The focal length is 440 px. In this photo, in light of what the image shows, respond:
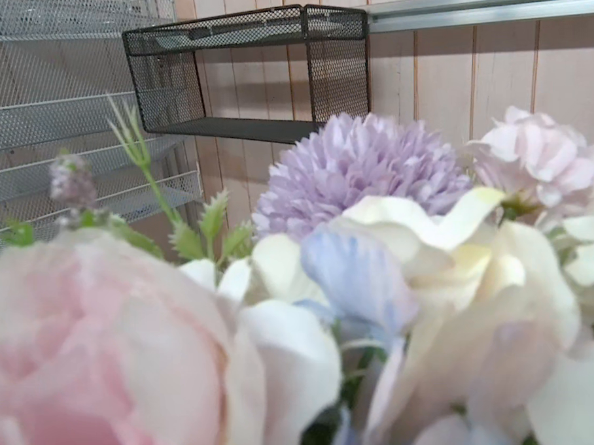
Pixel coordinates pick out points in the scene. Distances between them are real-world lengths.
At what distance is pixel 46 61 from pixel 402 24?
20.31 inches

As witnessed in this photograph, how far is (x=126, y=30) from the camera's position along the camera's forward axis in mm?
631

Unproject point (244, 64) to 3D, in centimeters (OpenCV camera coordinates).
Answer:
(-7.7, -23.5, 70.9)

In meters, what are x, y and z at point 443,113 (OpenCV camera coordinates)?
(0.182, -0.127, 0.517)

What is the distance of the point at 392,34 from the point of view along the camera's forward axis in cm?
53.3

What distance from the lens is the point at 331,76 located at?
607 millimetres

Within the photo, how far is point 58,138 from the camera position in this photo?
670mm

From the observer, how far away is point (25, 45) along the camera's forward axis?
66.2cm

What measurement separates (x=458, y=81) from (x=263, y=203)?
0.436 m

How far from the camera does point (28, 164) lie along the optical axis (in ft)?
2.205

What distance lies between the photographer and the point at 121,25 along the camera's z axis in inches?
27.16

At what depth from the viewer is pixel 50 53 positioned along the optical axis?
2.248 ft

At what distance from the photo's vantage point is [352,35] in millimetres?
485

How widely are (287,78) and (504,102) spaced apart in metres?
0.324

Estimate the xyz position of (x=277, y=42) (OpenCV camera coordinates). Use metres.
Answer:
(-0.019, -0.186, 0.489)
